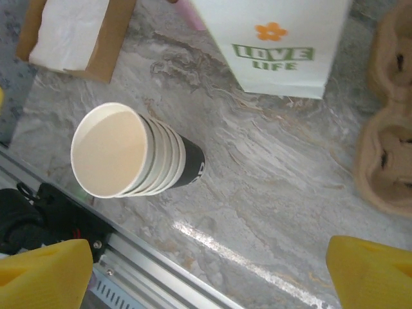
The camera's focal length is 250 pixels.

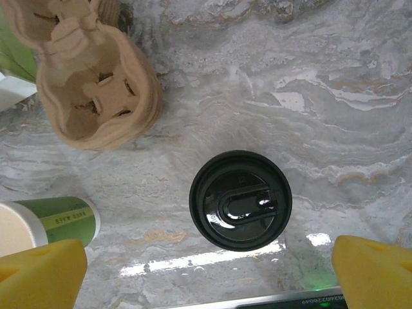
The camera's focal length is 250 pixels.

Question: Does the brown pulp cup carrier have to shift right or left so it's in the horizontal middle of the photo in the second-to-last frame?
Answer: left

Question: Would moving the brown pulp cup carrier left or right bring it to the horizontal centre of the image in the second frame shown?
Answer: right

